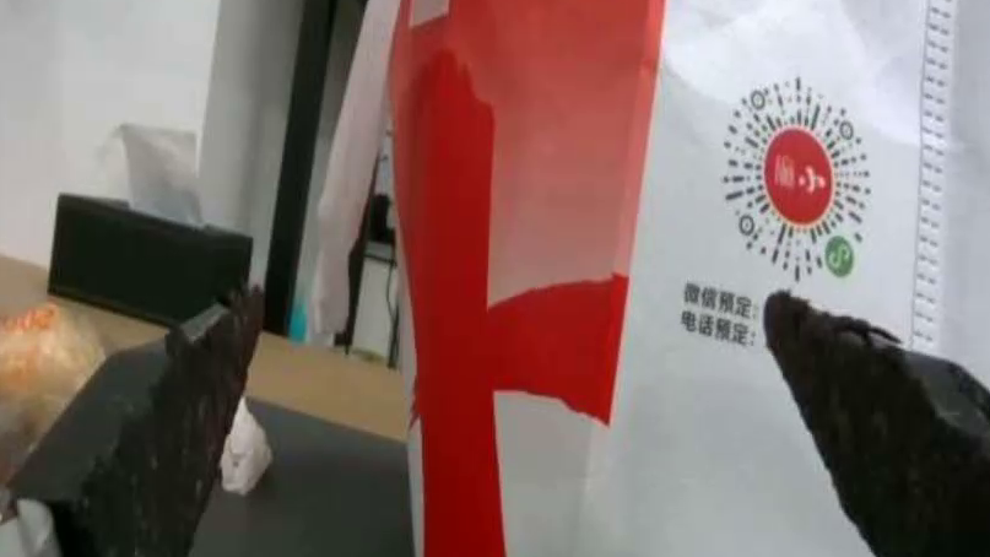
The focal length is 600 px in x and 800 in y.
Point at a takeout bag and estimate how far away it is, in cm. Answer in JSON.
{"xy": [665, 81], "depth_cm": 17.4}
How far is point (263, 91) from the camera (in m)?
1.00
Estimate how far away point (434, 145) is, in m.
0.23
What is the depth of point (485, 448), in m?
0.19
